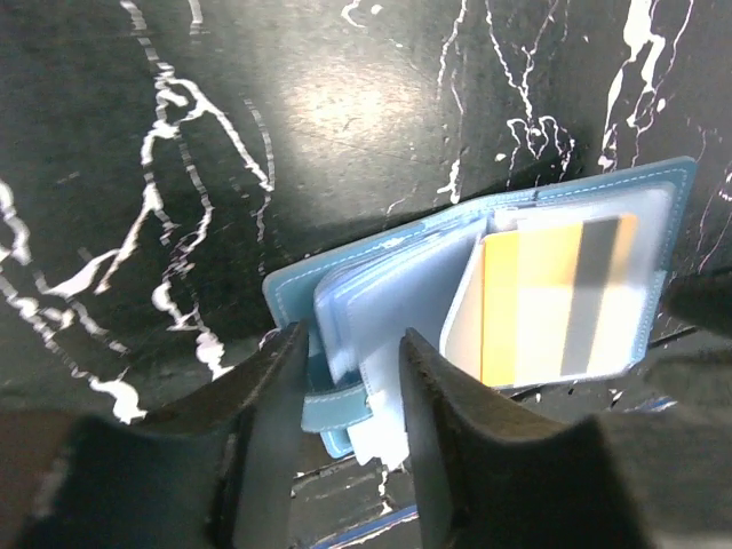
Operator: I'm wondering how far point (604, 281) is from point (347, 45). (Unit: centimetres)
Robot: approx. 12.9cm
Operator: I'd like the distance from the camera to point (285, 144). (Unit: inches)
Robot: approx. 5.0in
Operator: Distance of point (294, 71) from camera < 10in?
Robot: yes
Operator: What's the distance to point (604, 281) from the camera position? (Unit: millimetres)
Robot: approx. 172mm
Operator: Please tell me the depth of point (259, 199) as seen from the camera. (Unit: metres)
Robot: approx. 0.132m
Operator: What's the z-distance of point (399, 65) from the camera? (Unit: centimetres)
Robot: approx. 12.6cm
